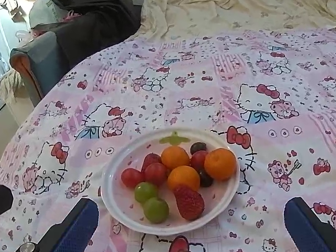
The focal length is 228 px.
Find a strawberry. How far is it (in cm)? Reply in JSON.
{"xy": [189, 202], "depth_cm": 26.3}
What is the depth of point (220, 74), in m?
0.543
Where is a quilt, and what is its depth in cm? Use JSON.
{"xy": [311, 119], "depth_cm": 35.5}
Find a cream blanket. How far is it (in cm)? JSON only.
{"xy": [256, 1], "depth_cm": 114.7}
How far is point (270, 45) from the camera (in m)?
0.639
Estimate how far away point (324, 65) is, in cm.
51.4
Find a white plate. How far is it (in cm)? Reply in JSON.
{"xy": [116, 203], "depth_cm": 28.5}
